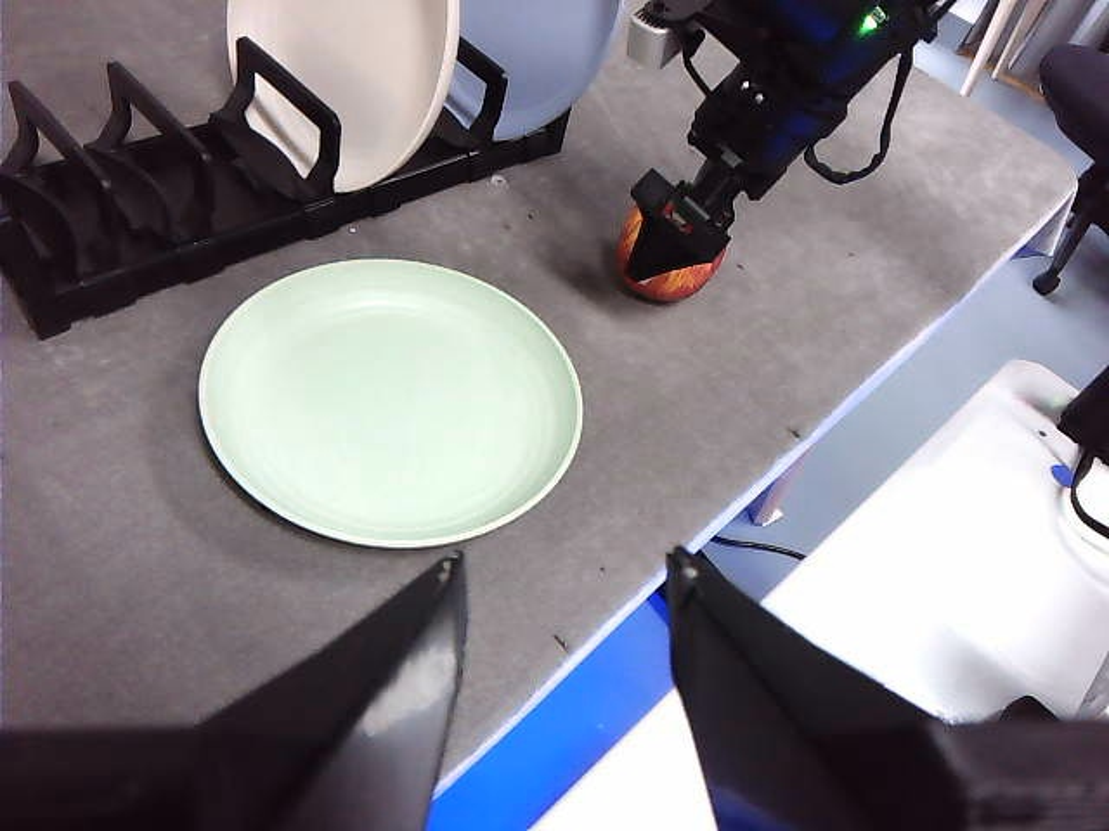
How far is the apple near x=671, y=286 from me, looking through this camera (centimeters)?
Answer: 53.5
Does the green plate near x=387, y=399 surpass 10 cm in width?
Answer: yep
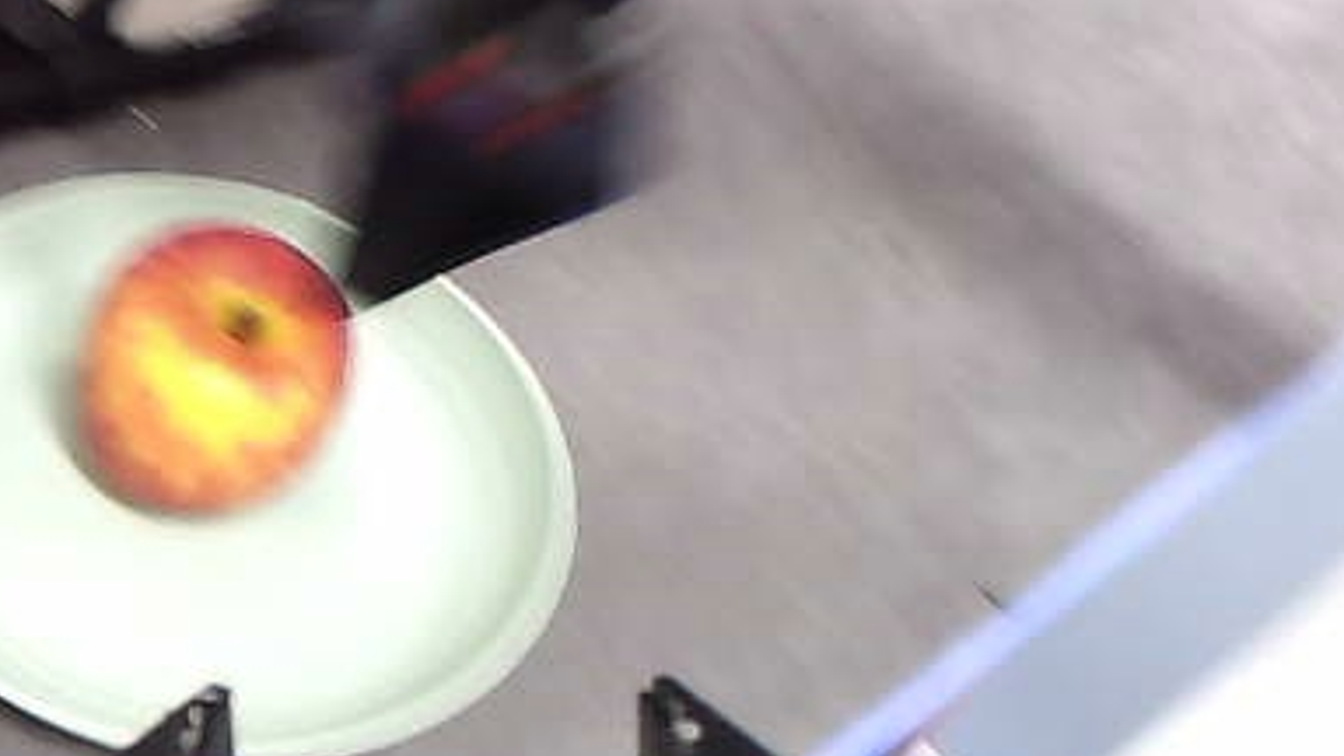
How far is the apple near x=215, y=369 from me, looking through this camera (centimeters)?
Answer: 39.6
Does the apple near x=215, y=369 surpass 17 cm in width?
Answer: nope
